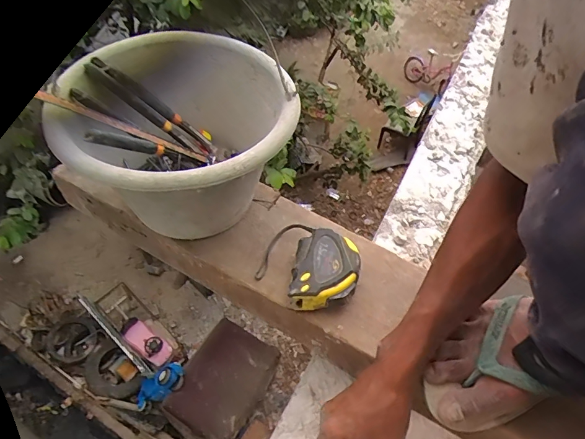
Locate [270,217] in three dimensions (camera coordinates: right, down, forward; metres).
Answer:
(-0.029, -0.002, 0.555)

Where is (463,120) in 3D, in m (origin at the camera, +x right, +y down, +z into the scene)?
(0.337, -0.194, 0.816)

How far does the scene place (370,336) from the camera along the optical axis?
1.544 feet

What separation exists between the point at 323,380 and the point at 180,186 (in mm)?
303

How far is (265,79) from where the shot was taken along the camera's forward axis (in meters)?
0.505

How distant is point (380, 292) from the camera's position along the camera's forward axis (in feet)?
1.642

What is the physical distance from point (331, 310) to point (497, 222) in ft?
0.661

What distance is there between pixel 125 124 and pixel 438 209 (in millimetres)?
493

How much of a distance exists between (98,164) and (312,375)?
1.145ft

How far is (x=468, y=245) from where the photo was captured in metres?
0.399

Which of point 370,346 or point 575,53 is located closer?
point 575,53

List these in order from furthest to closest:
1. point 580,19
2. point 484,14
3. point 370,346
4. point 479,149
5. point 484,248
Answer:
point 484,14 > point 479,149 > point 370,346 > point 484,248 > point 580,19

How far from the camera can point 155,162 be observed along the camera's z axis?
0.549m

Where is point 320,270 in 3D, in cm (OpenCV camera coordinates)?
(3.1, 5.6, 46.2)

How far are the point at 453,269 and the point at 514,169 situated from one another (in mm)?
111

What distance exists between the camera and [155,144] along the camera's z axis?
480mm

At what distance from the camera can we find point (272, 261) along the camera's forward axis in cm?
51.5

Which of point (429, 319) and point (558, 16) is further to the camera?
point (429, 319)

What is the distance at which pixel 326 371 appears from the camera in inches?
20.62

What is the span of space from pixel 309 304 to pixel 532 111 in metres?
0.282

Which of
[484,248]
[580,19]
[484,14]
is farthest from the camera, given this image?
[484,14]

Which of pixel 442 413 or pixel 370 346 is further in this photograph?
pixel 370 346

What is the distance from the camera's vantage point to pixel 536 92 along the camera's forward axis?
0.281 meters
